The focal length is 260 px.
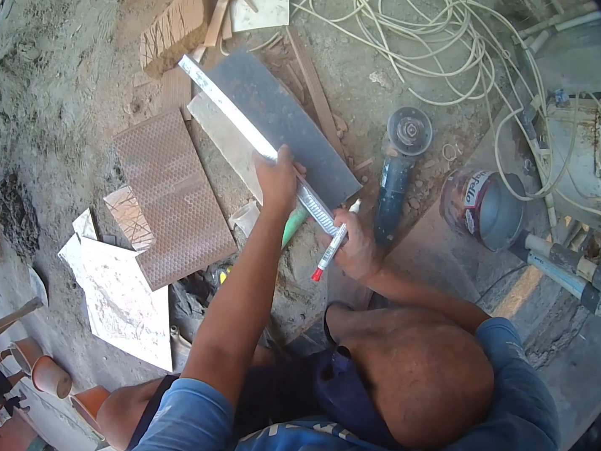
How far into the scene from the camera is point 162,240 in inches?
21.80

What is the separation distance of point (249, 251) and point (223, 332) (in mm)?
120

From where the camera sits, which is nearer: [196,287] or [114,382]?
[196,287]

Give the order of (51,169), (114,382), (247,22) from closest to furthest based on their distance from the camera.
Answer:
1. (247,22)
2. (51,169)
3. (114,382)

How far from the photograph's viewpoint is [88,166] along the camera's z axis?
627 mm

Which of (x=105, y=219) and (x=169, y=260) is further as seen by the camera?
(x=105, y=219)

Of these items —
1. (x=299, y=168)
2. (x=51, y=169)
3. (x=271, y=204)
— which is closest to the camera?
(x=271, y=204)

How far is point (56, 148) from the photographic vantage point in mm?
628

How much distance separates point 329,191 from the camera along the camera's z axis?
505 mm

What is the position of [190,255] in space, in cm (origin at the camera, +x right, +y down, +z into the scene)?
(-26.2, 7.2, 57.9)

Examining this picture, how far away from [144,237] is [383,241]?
56.2cm

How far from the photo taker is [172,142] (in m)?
0.552

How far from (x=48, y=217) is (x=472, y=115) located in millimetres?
1524

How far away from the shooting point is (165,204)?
554 mm

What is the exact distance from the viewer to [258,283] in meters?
0.353

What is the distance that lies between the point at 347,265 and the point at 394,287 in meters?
0.090

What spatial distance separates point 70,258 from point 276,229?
880mm

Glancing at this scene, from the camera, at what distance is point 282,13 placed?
1.614 ft

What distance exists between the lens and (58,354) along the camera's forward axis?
2.938 ft

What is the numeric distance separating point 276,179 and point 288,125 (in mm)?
154

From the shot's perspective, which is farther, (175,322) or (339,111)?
(175,322)

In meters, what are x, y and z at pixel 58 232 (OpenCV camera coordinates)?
(-0.962, 0.032, 0.701)

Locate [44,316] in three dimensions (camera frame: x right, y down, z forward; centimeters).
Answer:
(-140.3, 52.6, 83.5)
